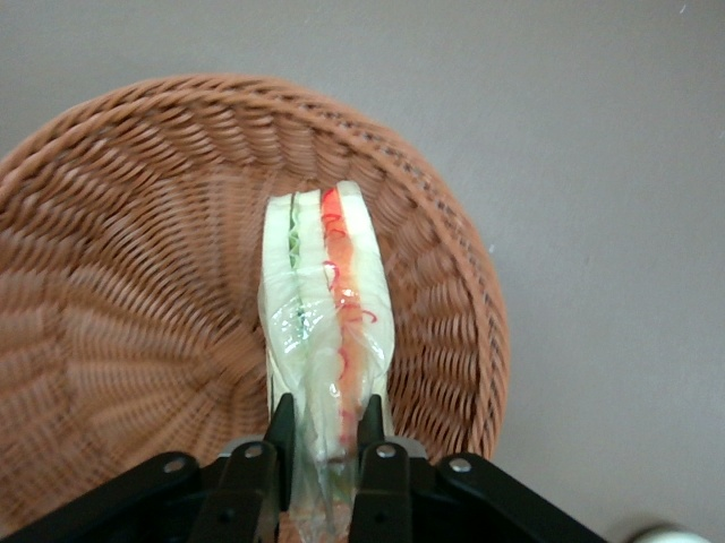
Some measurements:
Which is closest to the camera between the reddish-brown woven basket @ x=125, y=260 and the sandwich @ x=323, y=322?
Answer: sandwich
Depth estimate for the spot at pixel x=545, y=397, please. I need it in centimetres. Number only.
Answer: 28.5
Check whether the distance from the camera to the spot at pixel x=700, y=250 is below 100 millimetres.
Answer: No.
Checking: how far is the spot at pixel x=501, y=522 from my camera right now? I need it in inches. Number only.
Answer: 3.6
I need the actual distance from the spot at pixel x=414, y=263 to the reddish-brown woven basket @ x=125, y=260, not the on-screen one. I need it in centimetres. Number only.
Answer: 16.9
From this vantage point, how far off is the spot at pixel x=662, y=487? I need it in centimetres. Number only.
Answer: 29.3
